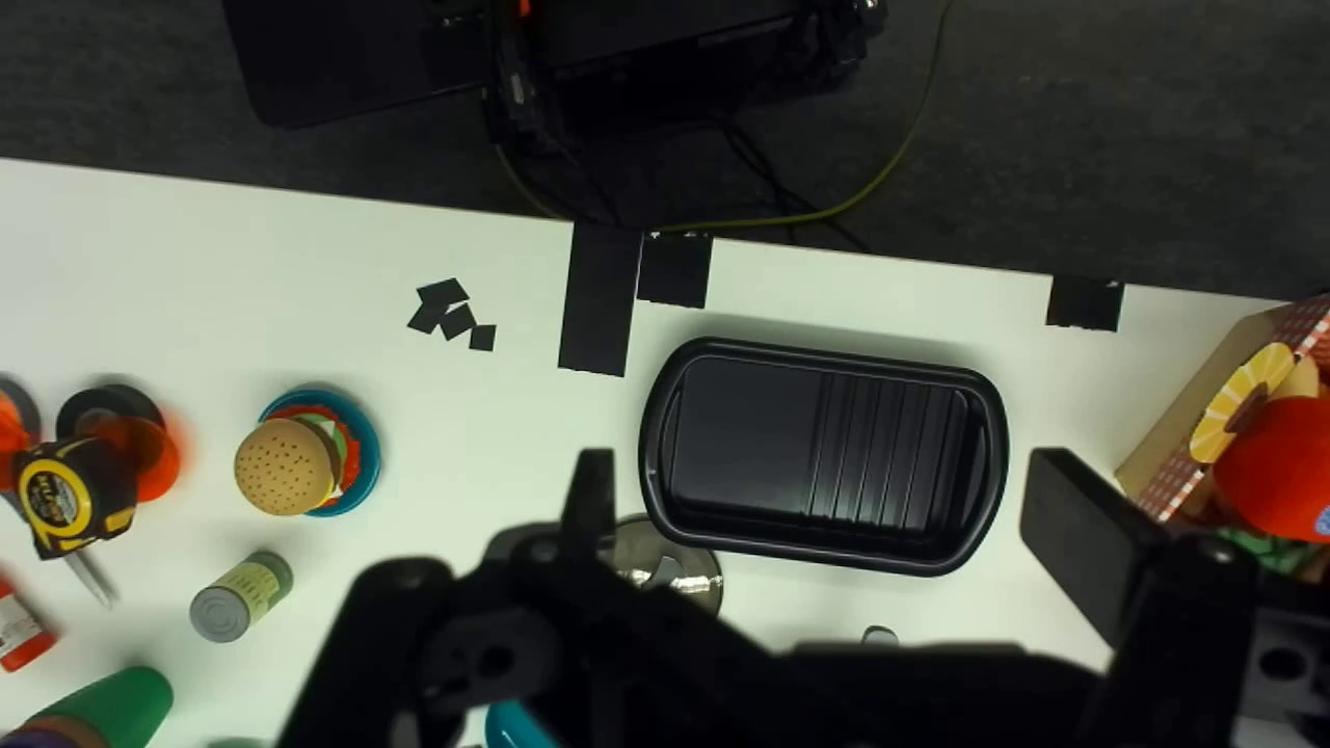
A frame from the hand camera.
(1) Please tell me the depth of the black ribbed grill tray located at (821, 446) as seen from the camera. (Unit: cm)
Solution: The camera is 55.6 centimetres from the black ribbed grill tray located at (821, 446).
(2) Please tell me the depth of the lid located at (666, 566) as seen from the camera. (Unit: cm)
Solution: The camera is 58.1 centimetres from the lid located at (666, 566).
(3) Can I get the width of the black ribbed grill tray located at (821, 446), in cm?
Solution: Roughly 15.0 centimetres.
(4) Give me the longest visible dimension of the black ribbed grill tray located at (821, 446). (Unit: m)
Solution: 0.257 metres, roughly.
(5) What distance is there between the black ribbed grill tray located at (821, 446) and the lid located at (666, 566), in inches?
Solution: My estimate is 5.9 inches.
